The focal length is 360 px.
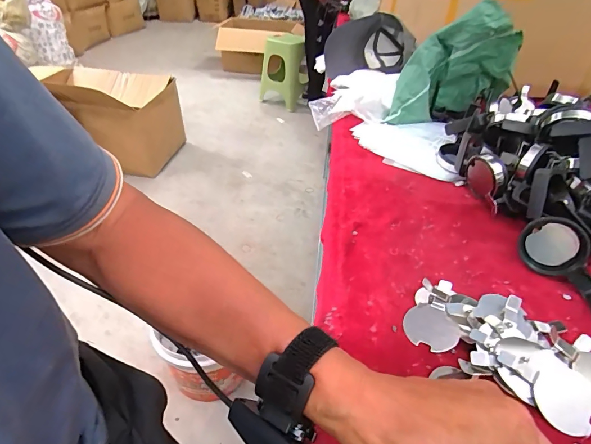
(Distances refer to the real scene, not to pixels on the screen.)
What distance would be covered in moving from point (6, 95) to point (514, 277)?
1.683ft

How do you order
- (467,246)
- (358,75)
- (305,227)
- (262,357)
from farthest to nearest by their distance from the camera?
1. (305,227)
2. (358,75)
3. (467,246)
4. (262,357)

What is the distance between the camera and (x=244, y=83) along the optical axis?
8.809 ft

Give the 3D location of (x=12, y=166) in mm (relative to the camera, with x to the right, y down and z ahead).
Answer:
(-163, -32, 207)

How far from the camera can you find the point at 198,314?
248 millimetres

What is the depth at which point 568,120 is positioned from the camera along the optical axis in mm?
499

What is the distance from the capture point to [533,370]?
0.333 m

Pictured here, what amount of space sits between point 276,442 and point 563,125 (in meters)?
0.546

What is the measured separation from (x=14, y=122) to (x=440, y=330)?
38.5cm

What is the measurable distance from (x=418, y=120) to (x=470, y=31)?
0.179 m

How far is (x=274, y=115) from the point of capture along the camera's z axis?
2.442 meters

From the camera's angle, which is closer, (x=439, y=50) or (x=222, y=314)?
(x=222, y=314)

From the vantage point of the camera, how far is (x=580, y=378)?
1.077 feet

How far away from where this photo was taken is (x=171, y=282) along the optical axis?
25.5 cm

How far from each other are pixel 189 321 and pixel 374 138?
56.0 centimetres

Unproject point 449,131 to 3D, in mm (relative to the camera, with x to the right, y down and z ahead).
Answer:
(296, -173, 697)

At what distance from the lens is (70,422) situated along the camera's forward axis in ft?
0.936

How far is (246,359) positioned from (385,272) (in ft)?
0.799

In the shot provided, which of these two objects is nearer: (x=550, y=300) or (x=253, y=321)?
(x=253, y=321)

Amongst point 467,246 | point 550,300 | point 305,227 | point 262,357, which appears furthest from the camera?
point 305,227

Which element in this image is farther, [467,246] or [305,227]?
[305,227]

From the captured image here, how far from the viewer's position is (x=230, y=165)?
6.230 ft

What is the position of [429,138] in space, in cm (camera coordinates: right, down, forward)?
(26.2, -16.4, 71.1)
